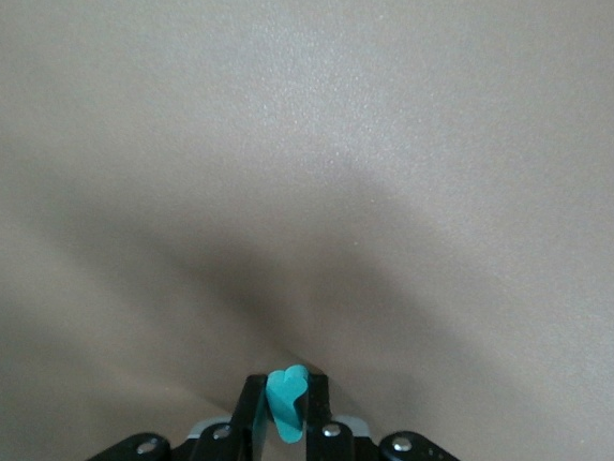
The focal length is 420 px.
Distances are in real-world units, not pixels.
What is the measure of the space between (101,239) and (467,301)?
134mm

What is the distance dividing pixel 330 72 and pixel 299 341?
95 millimetres

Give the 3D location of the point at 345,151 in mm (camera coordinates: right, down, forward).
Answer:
(13, -27, 144)

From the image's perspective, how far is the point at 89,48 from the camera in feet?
0.46

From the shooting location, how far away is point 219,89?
141 mm

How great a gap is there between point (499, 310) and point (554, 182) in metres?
0.05

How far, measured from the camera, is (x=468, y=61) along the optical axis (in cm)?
13.9

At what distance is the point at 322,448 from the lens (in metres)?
0.11

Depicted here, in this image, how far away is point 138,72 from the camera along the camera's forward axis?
5.54 inches

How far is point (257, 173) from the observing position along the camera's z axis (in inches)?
5.70

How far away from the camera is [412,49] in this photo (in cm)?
13.9

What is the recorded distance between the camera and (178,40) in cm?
13.9

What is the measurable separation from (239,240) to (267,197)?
0.060 feet

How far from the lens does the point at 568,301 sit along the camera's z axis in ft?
0.49

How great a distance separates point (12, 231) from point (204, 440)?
10.2 cm

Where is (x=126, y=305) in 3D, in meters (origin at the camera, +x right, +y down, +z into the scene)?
(-0.066, 0.027, 0.151)

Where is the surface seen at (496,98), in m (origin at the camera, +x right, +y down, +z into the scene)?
(0.064, -0.045, 0.141)

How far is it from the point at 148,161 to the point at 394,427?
134mm
